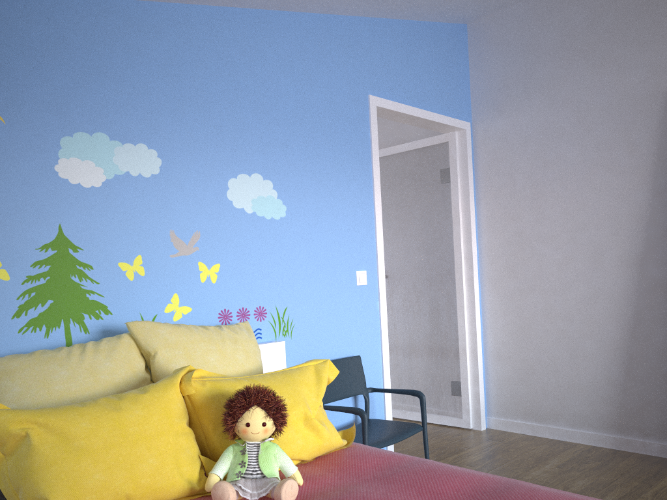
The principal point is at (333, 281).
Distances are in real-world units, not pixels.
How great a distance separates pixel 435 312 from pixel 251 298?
73.2 inches

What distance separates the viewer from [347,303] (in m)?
3.11

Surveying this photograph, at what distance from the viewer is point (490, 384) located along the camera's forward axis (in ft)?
13.1

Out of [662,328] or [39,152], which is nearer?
[39,152]

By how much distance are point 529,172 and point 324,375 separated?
2.32 meters

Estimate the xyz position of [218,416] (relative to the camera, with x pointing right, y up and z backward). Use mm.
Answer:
(-359, -421, -1801)

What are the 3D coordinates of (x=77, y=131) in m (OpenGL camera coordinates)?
(-0.96, 0.56, -2.16)

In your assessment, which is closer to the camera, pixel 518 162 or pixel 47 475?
pixel 47 475

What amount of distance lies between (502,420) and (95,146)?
3064 mm

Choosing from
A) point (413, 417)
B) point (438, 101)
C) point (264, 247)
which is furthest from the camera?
point (413, 417)

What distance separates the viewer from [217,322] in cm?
255

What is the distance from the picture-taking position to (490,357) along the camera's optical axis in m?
3.99

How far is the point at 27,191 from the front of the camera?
6.65ft

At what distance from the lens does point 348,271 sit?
3.13m

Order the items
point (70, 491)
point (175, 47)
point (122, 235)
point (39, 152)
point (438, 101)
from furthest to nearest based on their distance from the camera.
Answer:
point (438, 101) > point (175, 47) > point (122, 235) > point (39, 152) > point (70, 491)

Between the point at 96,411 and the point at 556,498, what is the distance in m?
1.26

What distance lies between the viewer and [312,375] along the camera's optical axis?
6.95ft

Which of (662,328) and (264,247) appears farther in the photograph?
(662,328)

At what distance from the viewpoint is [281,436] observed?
1.84 meters

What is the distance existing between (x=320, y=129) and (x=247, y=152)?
0.50 m

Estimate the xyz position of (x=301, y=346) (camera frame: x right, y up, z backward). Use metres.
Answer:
(-0.16, -0.32, -2.88)

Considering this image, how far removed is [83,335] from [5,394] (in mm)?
430

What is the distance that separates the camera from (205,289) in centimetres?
251
